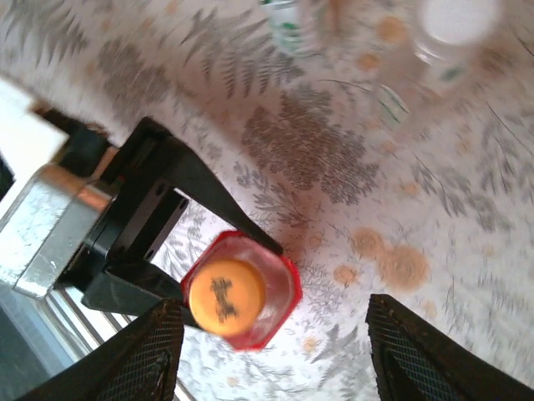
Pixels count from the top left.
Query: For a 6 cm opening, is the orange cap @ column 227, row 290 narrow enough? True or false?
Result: True
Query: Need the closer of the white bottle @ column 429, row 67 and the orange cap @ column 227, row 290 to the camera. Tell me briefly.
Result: Going with the orange cap.
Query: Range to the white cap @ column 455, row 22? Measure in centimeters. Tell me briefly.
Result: Somewhere near 16.7 cm.
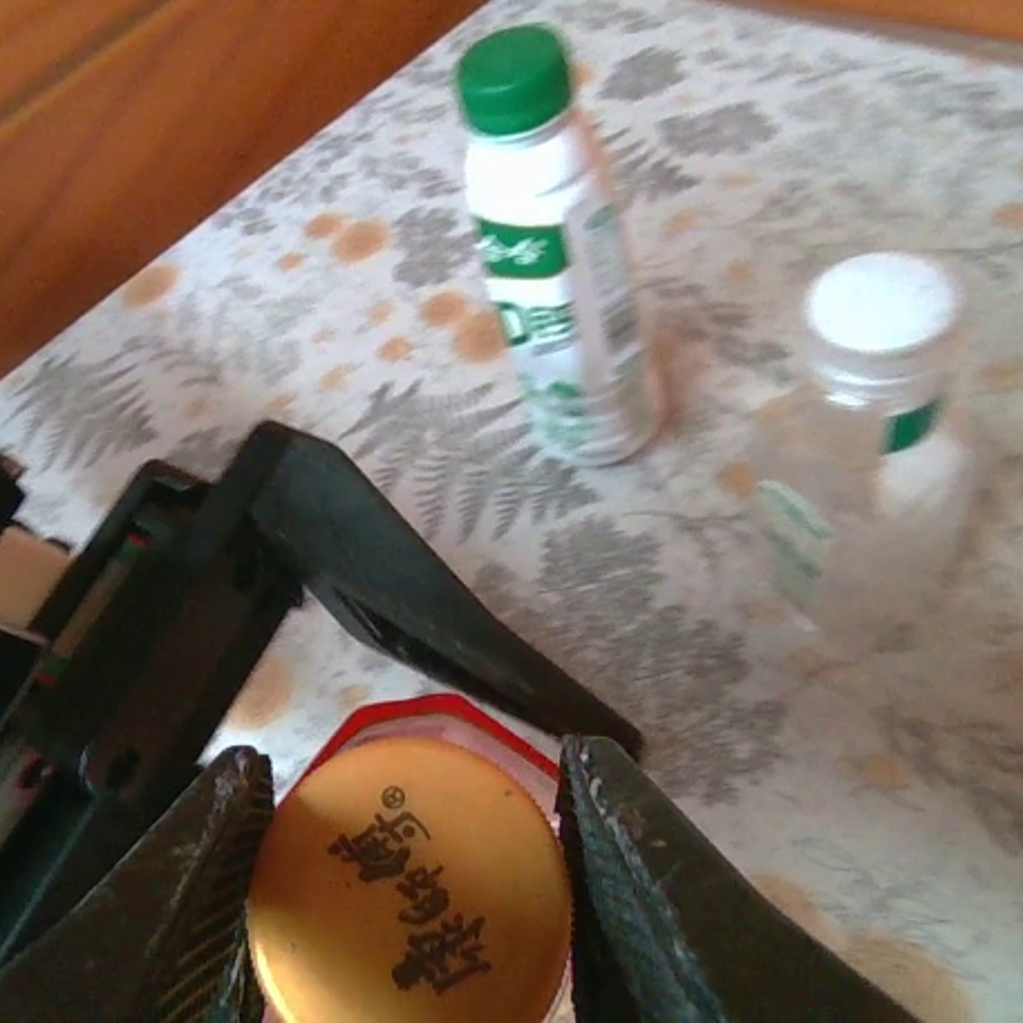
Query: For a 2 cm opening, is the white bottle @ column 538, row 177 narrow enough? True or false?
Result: False
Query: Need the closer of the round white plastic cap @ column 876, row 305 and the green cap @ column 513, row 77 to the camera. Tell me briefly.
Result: Going with the round white plastic cap.
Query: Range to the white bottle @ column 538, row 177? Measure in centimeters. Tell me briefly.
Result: Somewhere near 30.7 cm.
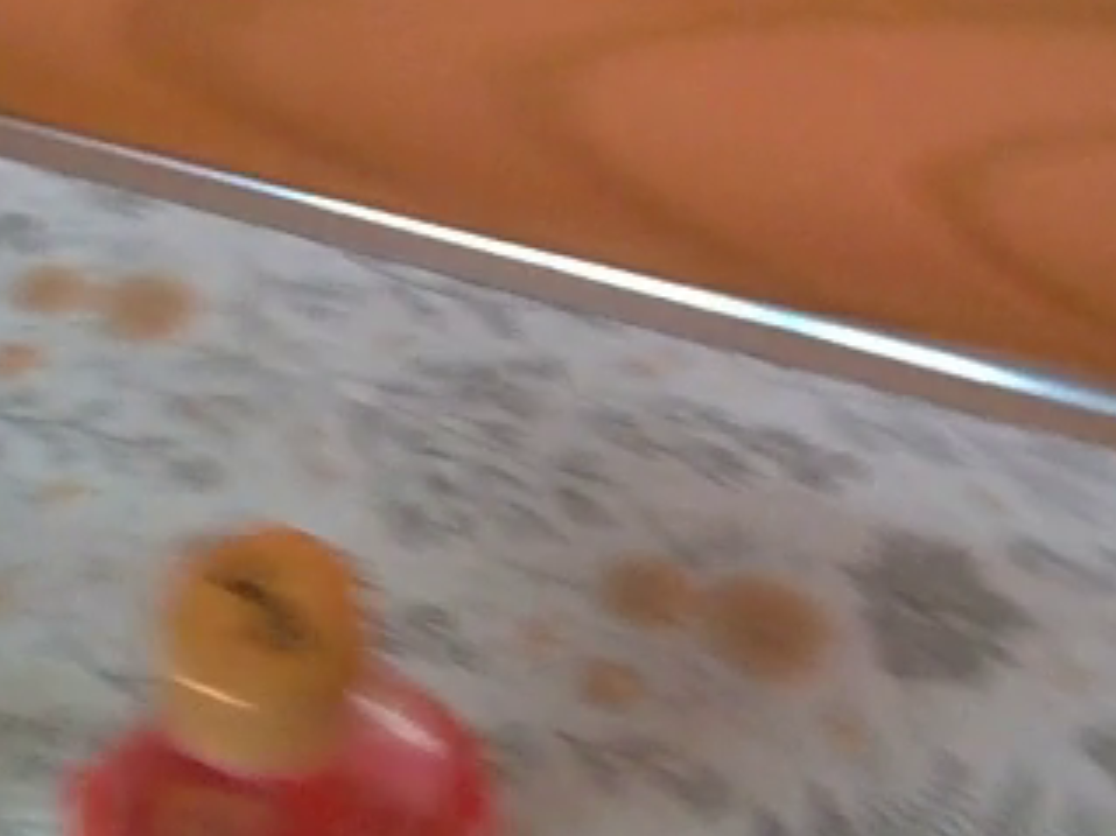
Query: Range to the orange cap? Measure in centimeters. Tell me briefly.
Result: Somewhere near 17.8 cm.
